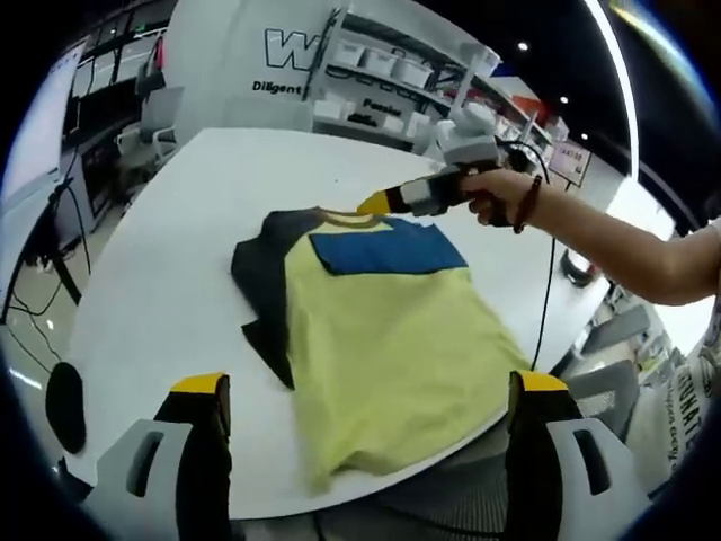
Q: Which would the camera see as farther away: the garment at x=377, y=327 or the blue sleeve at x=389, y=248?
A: blue sleeve
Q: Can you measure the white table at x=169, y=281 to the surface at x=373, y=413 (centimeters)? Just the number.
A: 28.3
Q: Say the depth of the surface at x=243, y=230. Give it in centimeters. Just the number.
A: 33.6
